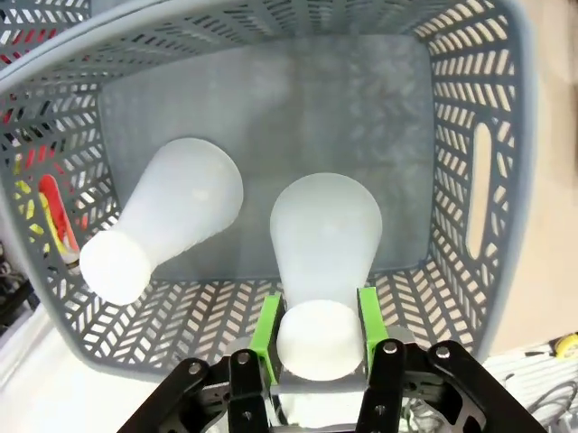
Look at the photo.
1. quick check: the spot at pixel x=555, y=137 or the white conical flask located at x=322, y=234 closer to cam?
white conical flask located at x=322, y=234
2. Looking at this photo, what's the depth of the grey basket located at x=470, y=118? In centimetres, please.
16.9
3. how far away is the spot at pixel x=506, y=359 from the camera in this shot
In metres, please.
0.514
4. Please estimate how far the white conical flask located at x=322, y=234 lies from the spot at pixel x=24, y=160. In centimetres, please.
21.3
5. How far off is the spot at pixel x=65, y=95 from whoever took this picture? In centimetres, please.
20.2
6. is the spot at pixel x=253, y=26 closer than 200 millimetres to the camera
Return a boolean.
True
